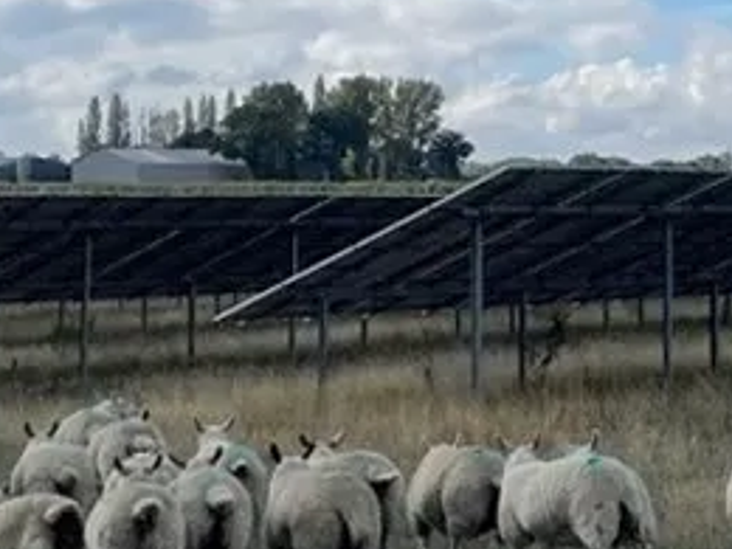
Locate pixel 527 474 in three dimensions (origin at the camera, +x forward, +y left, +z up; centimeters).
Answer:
(1259, -115, -143)

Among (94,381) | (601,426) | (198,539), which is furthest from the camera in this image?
(94,381)

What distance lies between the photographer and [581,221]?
28.5 m

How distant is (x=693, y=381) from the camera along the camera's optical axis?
1096 inches

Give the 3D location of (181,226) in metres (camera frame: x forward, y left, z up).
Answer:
(34.92, 3.46, 0.90)

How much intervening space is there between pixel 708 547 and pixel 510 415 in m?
9.11

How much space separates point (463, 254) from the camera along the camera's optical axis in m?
28.8

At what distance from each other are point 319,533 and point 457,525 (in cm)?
188

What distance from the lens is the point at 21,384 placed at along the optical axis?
106 ft

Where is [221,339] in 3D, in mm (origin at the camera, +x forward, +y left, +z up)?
(44534, 3494, -1603)

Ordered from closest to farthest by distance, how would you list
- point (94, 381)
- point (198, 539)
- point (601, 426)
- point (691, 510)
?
1. point (198, 539)
2. point (691, 510)
3. point (601, 426)
4. point (94, 381)

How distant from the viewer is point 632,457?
754 inches

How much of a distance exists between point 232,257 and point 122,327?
9.93 m

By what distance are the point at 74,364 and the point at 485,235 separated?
1183cm

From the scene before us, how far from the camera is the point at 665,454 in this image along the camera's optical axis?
19.3 meters

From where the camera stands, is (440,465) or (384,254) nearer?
(440,465)

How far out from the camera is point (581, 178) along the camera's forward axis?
25.7 m

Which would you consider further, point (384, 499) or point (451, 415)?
point (451, 415)

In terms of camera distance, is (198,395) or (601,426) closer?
(601,426)

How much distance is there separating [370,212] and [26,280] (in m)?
7.20

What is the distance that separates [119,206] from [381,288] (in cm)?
537

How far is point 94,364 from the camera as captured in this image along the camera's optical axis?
1423 inches

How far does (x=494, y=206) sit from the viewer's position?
84.9 feet
